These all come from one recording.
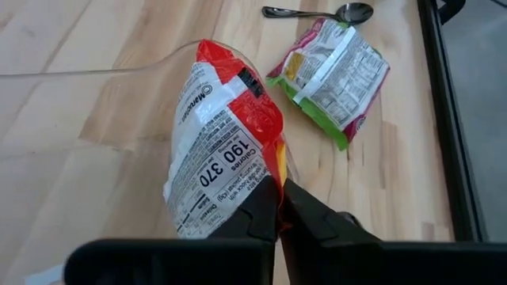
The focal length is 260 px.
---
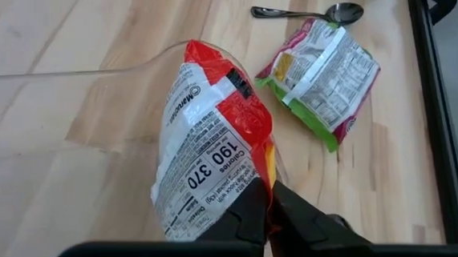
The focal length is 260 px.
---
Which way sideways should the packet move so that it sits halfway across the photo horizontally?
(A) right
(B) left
(B) left
